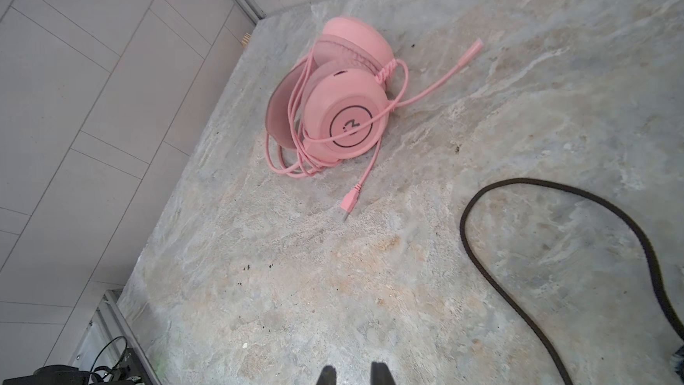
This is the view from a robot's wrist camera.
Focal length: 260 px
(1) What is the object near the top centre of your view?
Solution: It is a pink headset with its cable wrapped around it.
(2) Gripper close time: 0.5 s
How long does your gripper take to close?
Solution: 0.5 s
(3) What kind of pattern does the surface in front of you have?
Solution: It has a mottled, marble-like pattern in grey and beige.
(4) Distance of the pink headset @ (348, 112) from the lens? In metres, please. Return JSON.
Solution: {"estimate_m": 0.282}
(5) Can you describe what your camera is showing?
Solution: A pink headset with a tangled cable lies on a mottled stone-like surface, with a dark cord curving across the right side and a tiled area on the left.
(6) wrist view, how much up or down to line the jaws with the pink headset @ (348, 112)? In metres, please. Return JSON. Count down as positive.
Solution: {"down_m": -0.066}
